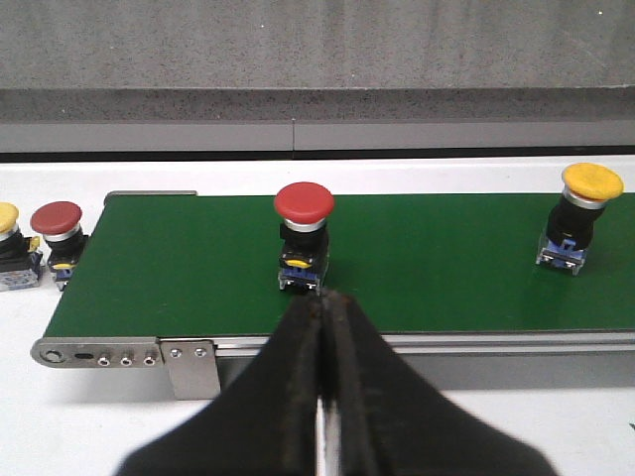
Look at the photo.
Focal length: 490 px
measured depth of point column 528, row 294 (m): 0.35
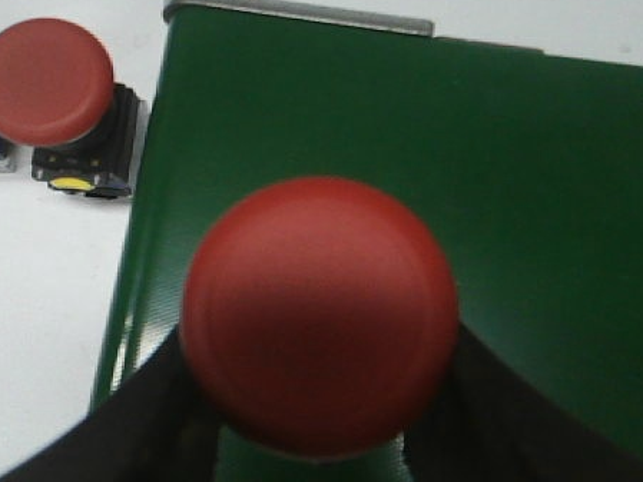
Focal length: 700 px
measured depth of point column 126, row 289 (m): 0.19
